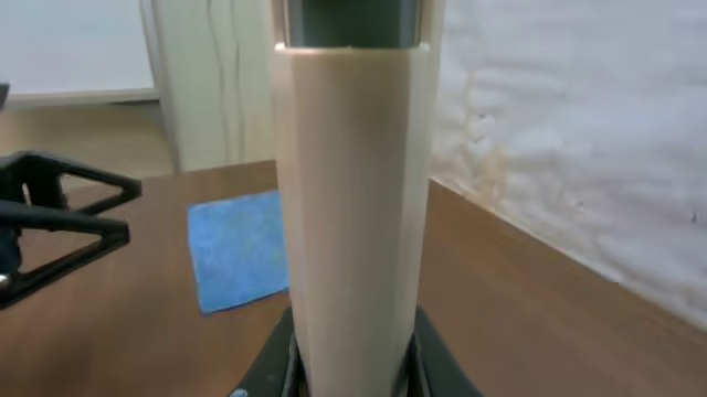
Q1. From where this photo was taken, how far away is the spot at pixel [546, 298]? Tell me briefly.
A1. The range from the camera to the spot at pixel [546, 298] is 17 inches.

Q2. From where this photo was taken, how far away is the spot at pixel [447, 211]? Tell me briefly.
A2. The range from the camera to the spot at pixel [447, 211] is 26 inches.

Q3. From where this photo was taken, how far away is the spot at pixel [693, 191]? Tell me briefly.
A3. The range from the camera to the spot at pixel [693, 191] is 15 inches.

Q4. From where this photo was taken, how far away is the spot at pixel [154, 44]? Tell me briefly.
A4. The range from the camera to the spot at pixel [154, 44] is 47 inches.

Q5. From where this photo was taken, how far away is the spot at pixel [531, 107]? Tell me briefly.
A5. The range from the camera to the spot at pixel [531, 107] is 21 inches.

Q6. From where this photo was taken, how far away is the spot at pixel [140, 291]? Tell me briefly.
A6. The range from the camera to the spot at pixel [140, 291] is 18 inches.

